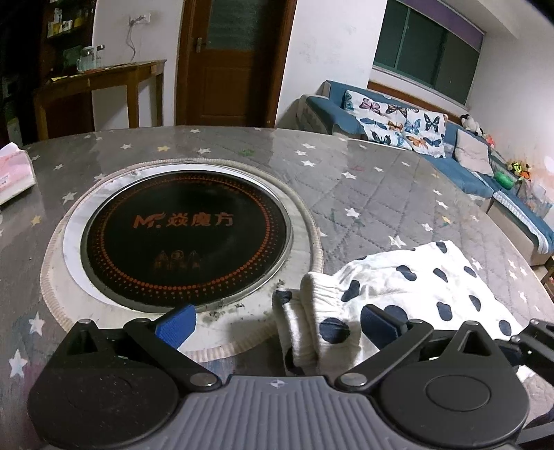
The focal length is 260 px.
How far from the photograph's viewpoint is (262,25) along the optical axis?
1.671 metres

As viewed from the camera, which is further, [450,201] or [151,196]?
[450,201]

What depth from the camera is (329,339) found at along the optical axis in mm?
134

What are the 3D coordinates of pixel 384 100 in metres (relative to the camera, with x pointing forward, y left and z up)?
(1.894, -0.926, 1.261)

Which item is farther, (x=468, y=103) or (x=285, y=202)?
(x=468, y=103)

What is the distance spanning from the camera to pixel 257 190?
0.339 m

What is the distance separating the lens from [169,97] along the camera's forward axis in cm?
180.6

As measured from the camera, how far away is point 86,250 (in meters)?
0.212

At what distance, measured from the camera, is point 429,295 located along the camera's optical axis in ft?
0.625

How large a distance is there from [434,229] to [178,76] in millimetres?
2210

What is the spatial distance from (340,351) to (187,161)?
35.4cm

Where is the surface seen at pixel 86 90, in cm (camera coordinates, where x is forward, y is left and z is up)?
(97.6, 112.3, 88.2)

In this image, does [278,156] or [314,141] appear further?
[314,141]

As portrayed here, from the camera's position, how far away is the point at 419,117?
1960mm

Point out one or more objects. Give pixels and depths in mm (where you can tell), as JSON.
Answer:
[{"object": "black round cooktop", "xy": [187, 239], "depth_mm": 250}, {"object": "ribbed waistband", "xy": [305, 312], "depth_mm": 161}, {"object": "pink tissue pack", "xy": [14, 170]}, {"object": "grey star-patterned table", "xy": [364, 180], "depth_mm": 417}]

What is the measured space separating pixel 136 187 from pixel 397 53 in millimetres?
3363

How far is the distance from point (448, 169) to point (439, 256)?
222.0 centimetres

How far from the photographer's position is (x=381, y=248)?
282 millimetres
